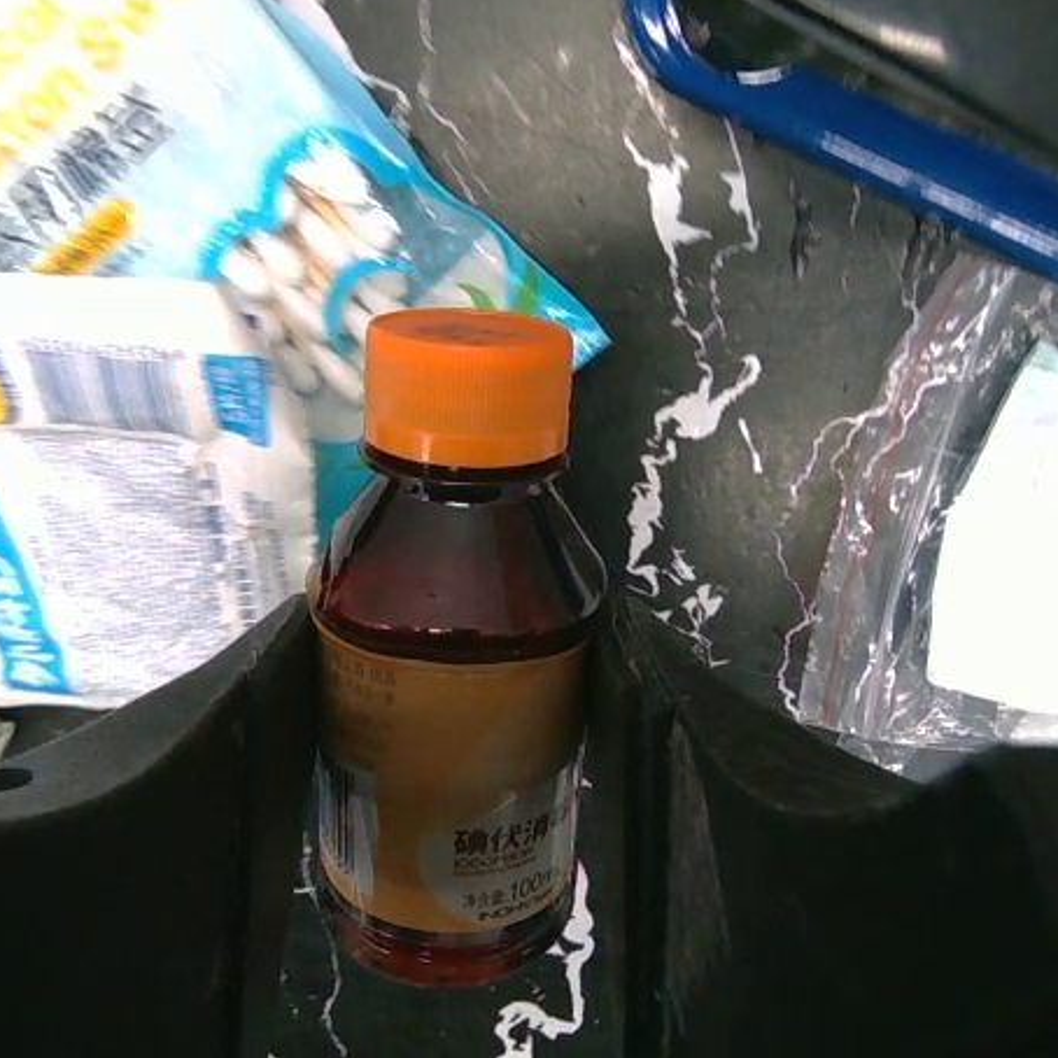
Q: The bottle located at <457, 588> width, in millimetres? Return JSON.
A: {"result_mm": 36}
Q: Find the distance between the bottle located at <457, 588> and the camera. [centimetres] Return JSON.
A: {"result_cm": 12.1}
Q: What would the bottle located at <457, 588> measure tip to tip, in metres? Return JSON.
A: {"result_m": 0.099}
